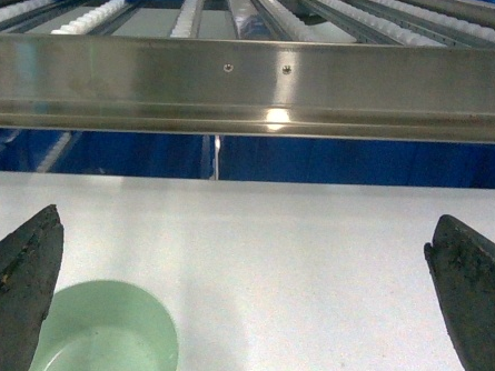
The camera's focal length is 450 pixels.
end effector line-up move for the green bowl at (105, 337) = 9.4 cm to the left and 25.3 cm down
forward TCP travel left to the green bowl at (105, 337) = 14.1 cm
